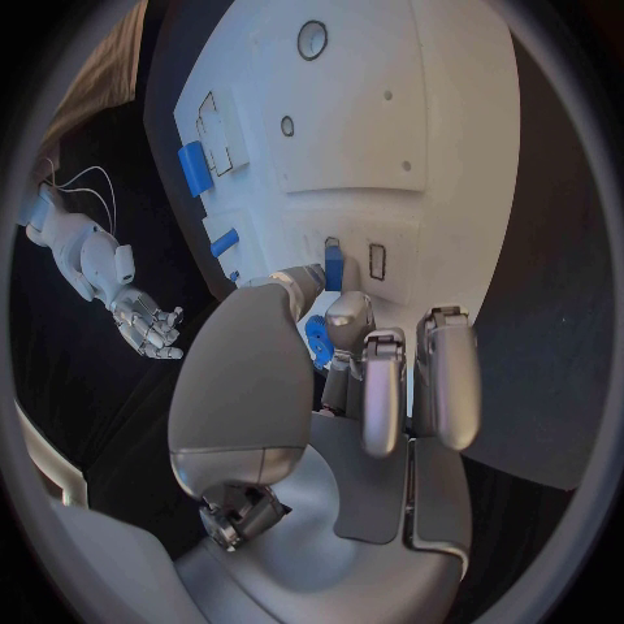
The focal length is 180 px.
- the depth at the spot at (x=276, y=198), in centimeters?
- 15.8 cm
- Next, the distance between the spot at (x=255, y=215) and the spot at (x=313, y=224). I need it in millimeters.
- 91 mm
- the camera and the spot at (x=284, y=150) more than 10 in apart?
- No
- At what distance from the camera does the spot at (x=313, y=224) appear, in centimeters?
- 14.2 cm
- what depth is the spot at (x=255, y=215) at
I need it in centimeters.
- 19.2 cm
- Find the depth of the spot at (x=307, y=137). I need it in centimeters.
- 10.0 cm
